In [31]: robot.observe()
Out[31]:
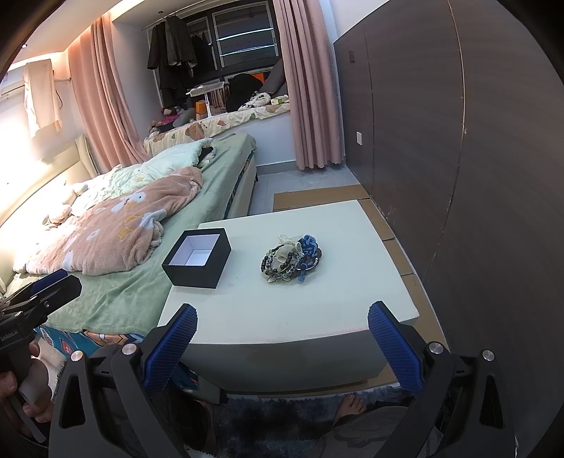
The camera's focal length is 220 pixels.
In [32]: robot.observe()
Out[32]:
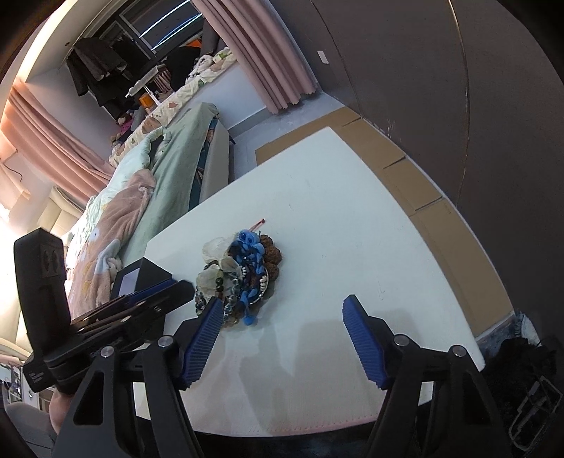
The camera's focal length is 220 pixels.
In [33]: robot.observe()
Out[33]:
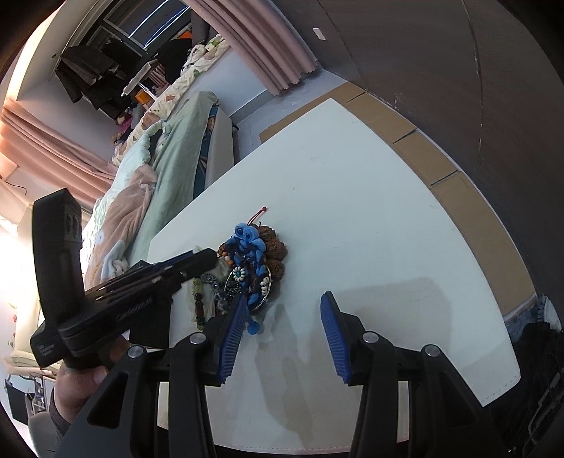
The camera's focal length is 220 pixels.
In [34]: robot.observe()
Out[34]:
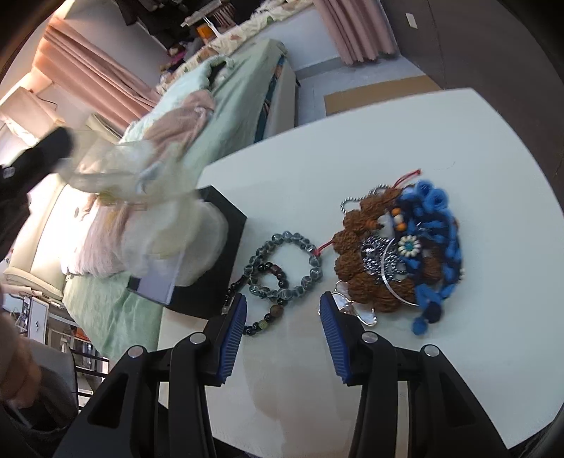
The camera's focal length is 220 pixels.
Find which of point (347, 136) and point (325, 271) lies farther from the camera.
Point (347, 136).
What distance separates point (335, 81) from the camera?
About 113.2 cm.
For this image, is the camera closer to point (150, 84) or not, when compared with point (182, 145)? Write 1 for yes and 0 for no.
0
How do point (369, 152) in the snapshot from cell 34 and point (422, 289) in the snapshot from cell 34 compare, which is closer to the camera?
Point (422, 289) in the snapshot from cell 34.
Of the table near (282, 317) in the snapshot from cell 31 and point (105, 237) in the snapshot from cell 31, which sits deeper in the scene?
Point (105, 237) in the snapshot from cell 31.
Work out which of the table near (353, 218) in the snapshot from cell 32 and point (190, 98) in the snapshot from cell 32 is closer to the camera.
The table near (353, 218) in the snapshot from cell 32.
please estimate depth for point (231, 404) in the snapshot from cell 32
About 16.3 cm.
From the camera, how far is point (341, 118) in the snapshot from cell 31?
About 163.6 cm.
